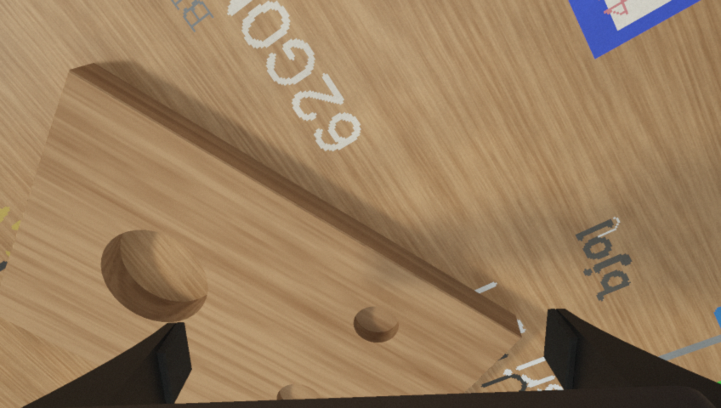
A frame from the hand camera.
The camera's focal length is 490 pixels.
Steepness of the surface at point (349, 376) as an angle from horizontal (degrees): 0°
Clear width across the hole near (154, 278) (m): 0.042 m
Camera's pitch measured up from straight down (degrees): 26°
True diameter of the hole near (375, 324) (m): 0.017 m
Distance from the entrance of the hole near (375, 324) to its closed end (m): 0.006 m
